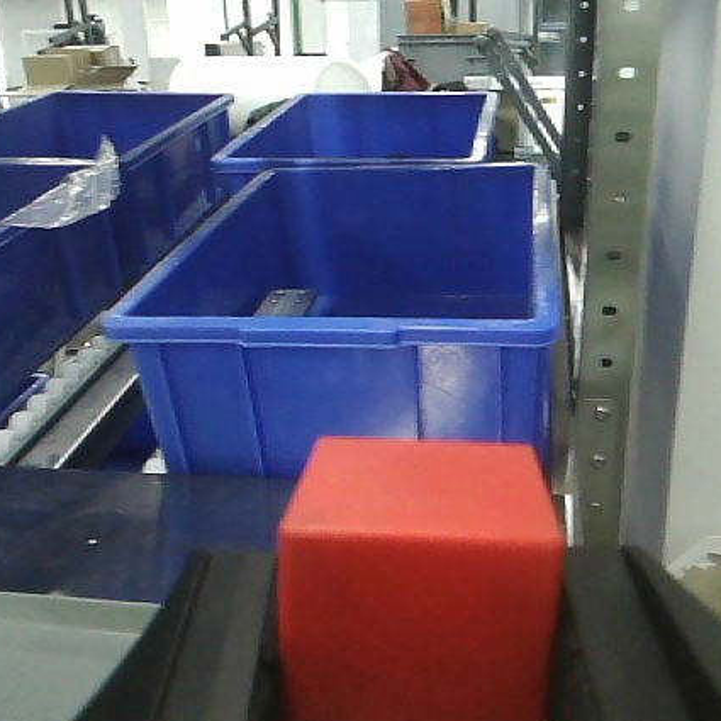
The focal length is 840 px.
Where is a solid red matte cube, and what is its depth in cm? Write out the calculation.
Position in the image: (423, 547)
Opposite edges: (278, 597), (556, 613)
Span in the image = sqrt((556 - 278)^2 + (613 - 597)^2) = 278 px
Physical span: about 3.2 cm
Depth = focal length * physical span / span in the image = 840 * 3.2 / 278 = 9.7 cm
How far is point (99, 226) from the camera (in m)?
0.994
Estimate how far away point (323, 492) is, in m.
0.098
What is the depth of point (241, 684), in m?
0.083
